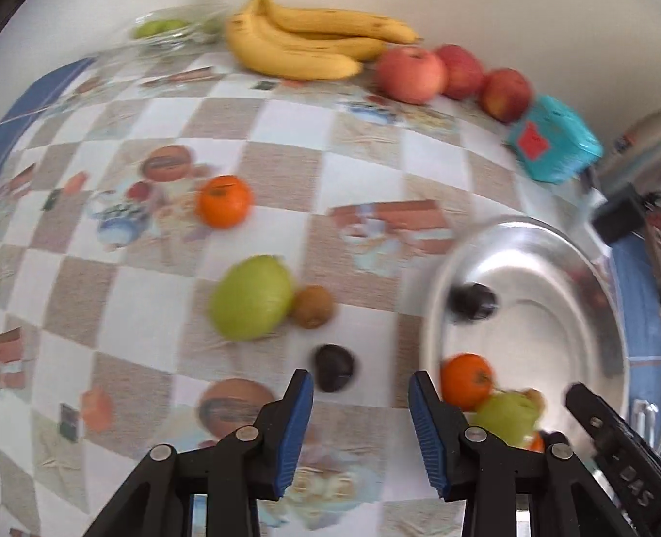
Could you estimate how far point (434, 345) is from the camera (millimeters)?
147mm.
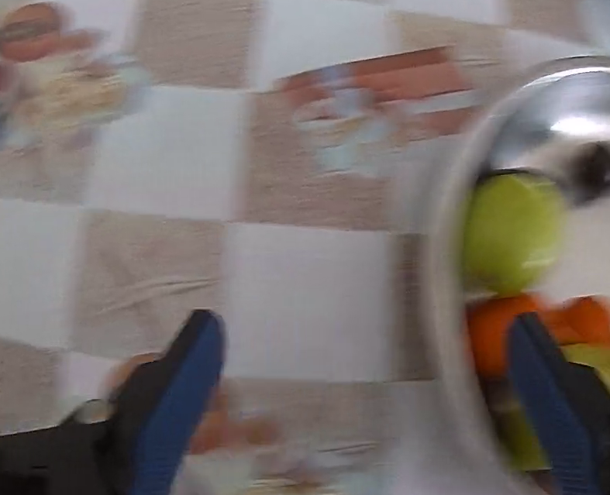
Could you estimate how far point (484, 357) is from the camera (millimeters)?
160mm.
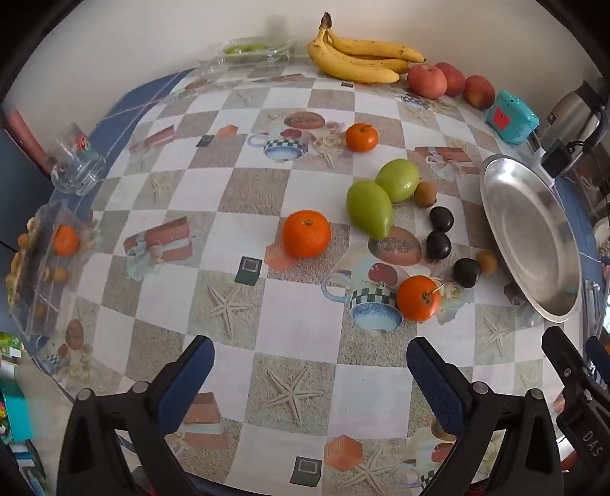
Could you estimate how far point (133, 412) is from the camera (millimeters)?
48mm.
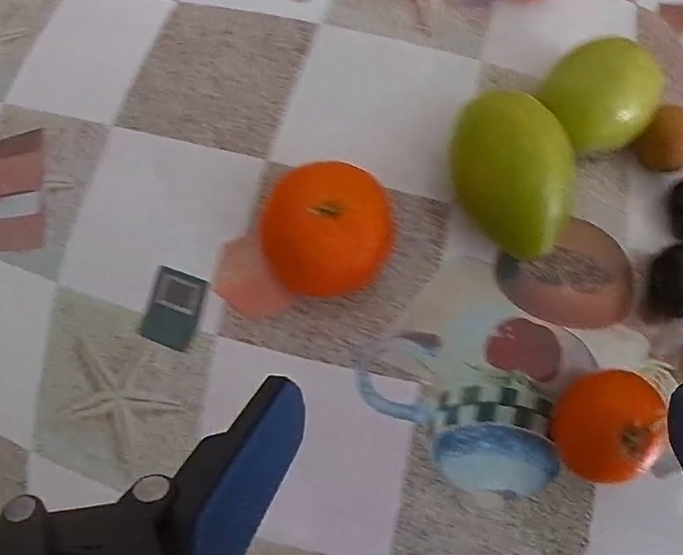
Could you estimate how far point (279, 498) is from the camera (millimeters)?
152mm.
